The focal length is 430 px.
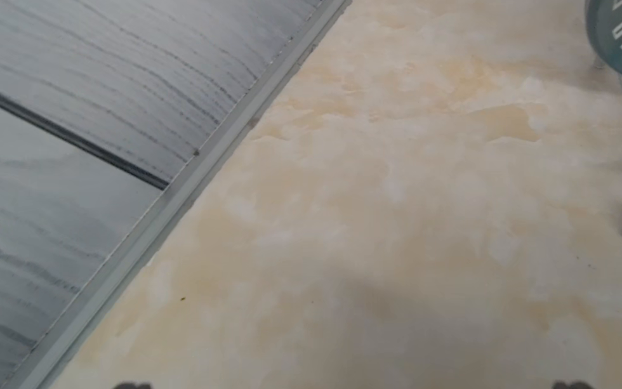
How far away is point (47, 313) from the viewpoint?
28.6 centimetres

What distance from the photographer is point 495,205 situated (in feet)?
0.706

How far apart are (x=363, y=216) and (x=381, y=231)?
0.042 feet

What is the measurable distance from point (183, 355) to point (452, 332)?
0.124m

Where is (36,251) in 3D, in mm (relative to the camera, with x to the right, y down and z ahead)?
(-160, 30, 265)

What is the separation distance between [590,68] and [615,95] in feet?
0.079

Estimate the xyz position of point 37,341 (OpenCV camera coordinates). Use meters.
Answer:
(-0.169, 0.084, 0.287)

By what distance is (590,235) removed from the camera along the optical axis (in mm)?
197

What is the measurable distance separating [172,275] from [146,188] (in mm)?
96

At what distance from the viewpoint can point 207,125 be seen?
33.2 cm

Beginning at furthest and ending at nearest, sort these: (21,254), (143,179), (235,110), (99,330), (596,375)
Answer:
(235,110), (143,179), (21,254), (99,330), (596,375)

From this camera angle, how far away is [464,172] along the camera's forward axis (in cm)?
22.9

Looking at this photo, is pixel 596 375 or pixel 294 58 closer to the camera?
pixel 596 375

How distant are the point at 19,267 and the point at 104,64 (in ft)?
0.391

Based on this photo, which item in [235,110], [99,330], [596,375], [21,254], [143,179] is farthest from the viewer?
[235,110]

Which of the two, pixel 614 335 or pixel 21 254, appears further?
pixel 21 254

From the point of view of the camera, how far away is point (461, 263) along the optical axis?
0.671 feet

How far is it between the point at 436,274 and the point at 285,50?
8.99 inches

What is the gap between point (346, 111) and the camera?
0.271 metres

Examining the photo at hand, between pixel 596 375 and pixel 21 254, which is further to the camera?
pixel 21 254

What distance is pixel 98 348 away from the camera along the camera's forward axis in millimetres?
224

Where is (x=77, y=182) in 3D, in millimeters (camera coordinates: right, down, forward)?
(-141, -8, 270)

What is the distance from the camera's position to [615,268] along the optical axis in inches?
7.35
